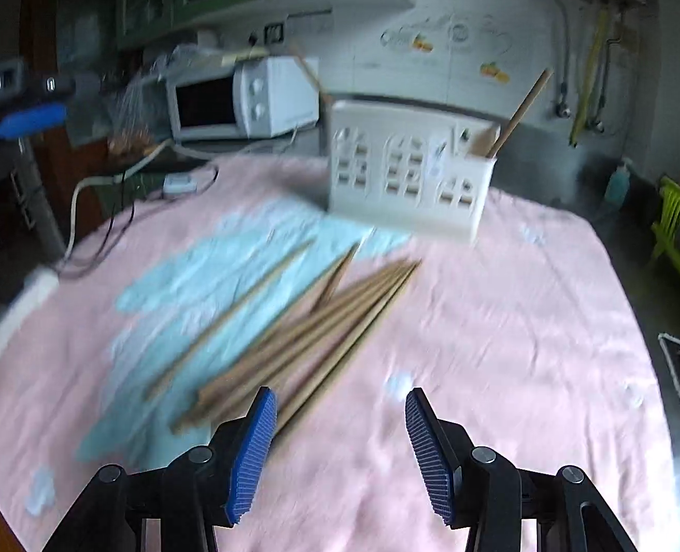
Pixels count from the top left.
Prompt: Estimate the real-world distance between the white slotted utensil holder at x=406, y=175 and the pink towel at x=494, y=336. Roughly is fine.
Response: 20 centimeters.

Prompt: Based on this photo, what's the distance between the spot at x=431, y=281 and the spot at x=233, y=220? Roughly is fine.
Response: 27 centimeters.

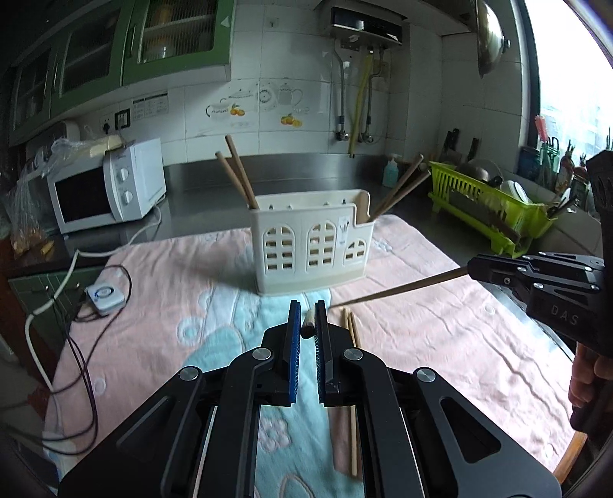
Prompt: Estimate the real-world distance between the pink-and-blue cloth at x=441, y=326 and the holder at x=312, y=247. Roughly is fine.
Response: 24 centimeters.

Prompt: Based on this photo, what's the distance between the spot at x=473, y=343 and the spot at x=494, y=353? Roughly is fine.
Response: 4 centimeters.

